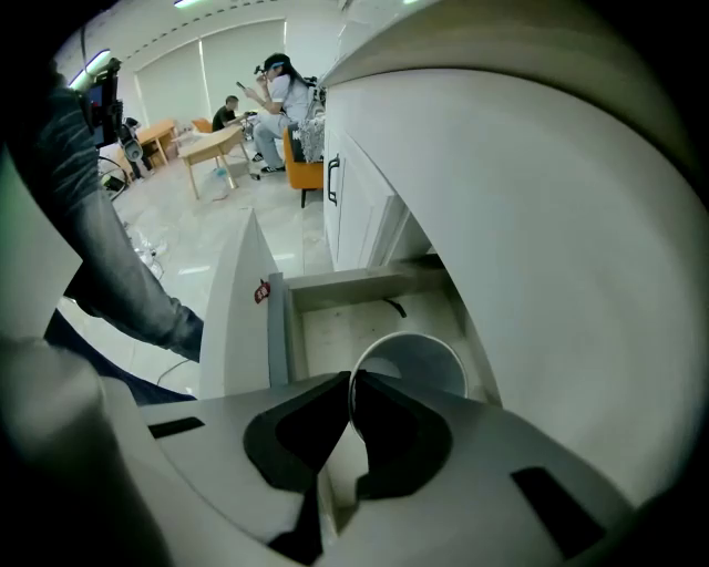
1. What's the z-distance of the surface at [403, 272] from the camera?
18.0 cm
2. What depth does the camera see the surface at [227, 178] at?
121.0 cm
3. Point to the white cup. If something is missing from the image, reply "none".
[427, 357]
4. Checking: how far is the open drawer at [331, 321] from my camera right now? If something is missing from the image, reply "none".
20.0 cm
